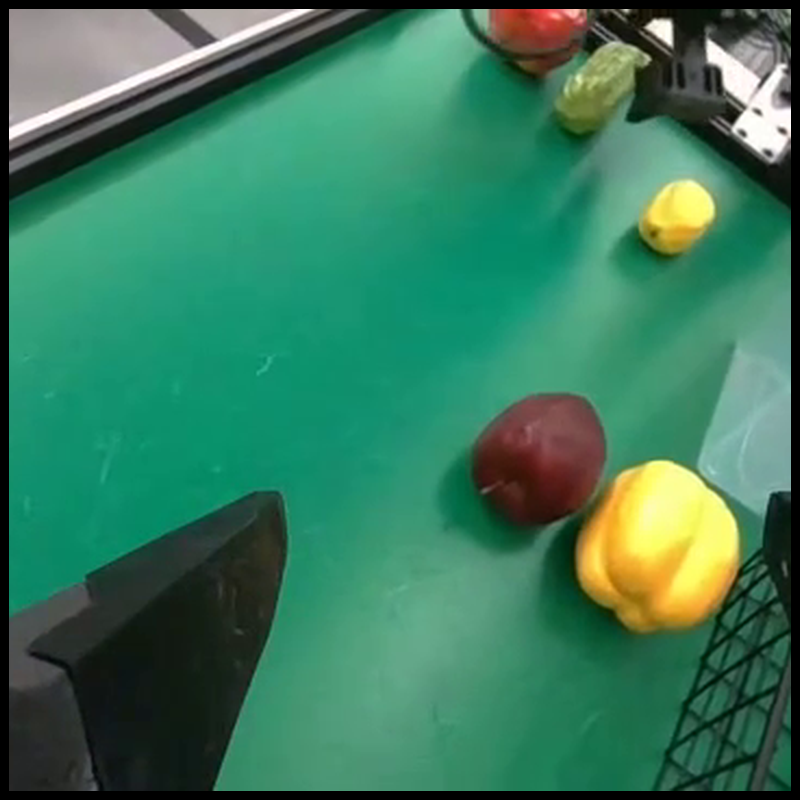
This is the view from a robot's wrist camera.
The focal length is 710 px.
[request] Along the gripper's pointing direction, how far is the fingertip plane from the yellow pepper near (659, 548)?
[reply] The yellow pepper near (659, 548) is 19.7 centimetres ahead.
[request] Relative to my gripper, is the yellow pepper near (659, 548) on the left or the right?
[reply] I'd say right.
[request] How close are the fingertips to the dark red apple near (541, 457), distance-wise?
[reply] The gap is 23.9 centimetres.
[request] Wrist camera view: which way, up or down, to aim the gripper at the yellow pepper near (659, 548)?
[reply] It's down.
